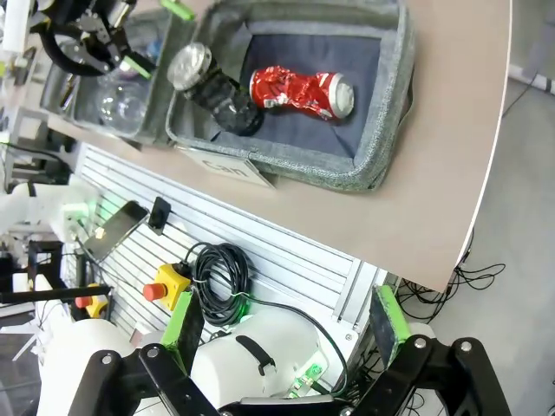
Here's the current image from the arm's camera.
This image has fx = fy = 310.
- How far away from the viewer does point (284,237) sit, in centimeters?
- Point (284,237) sits about 56.4 centimeters away.
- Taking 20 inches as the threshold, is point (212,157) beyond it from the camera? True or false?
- False.
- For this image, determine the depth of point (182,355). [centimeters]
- It's about 10.9 centimeters away.
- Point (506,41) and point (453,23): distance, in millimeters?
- Around 72 millimeters, point to point.
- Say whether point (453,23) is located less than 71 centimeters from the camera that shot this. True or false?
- True.
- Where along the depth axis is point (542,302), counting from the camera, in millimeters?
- Roughly 888 millimeters from the viewpoint.
